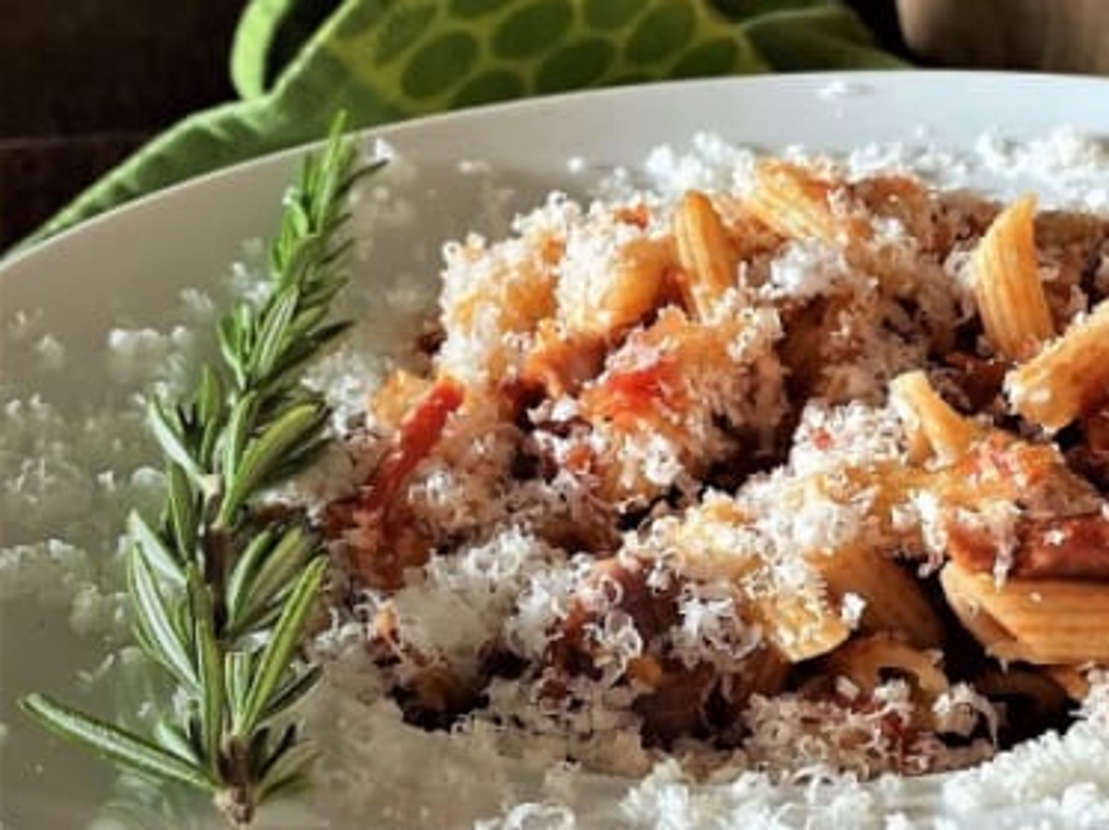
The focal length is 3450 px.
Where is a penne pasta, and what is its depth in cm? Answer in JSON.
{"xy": [840, 475], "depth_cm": 52.0}
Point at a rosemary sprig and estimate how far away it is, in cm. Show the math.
Position in the image: (217, 532)
Opposite edges: (182, 781), (336, 128)
Apparent size = sqrt((336 - 182)^2 + (781 - 128)^2) = 671 px
True size ≈ 9.6 cm
Distance from the camera = focal length * true size / apparent size = 3450 * 9.6 / 671 = 49.4 cm
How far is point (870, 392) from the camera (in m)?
0.549
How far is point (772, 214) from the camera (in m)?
0.576
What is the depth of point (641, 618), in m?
0.503
